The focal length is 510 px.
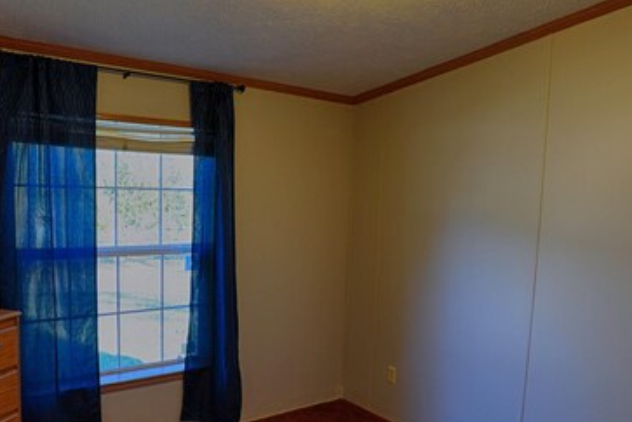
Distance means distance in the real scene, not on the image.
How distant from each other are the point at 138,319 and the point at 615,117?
2661mm

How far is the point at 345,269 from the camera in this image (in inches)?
147

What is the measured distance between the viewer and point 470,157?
2868 mm

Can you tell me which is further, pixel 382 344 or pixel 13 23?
pixel 382 344

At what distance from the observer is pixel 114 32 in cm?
246

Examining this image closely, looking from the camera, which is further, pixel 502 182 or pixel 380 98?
pixel 380 98

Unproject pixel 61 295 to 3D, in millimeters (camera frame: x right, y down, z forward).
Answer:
(-1304, 439, 2595)

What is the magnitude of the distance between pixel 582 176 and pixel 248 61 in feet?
5.91

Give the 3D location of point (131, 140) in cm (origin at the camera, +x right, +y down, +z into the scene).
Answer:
(-101, -38, 286)

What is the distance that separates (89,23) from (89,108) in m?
0.47

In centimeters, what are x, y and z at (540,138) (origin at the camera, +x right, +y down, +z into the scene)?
(109, -34, 252)

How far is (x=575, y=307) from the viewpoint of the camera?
234 cm

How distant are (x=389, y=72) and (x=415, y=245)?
1.04m

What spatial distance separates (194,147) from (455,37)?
153 cm

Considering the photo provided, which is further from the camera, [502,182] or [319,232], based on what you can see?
[319,232]

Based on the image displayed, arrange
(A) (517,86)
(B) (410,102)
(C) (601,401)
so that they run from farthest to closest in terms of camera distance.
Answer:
(B) (410,102) → (A) (517,86) → (C) (601,401)

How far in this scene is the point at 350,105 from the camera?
372cm

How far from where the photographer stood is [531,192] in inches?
100

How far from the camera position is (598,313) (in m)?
2.26

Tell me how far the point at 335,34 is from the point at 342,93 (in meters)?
1.10

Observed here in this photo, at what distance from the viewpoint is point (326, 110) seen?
11.9 feet

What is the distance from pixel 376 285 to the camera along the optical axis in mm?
3463

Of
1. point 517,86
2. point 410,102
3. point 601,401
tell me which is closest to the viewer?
point 601,401
